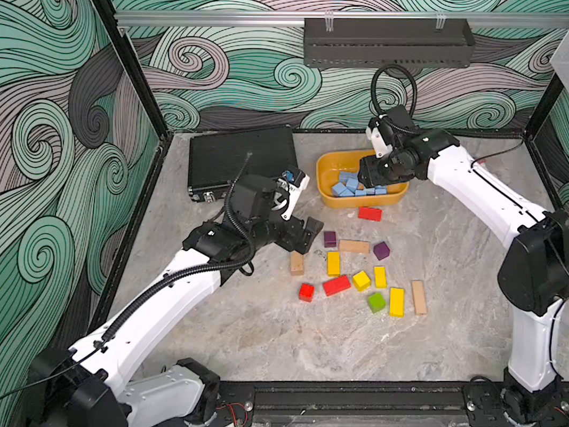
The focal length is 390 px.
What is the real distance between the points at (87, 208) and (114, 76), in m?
0.352
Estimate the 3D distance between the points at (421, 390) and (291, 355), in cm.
27.0
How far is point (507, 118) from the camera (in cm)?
125.3
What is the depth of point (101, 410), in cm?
38.4
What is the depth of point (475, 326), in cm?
85.2
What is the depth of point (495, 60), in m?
1.084
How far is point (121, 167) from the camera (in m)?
1.047
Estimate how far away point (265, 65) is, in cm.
110.3
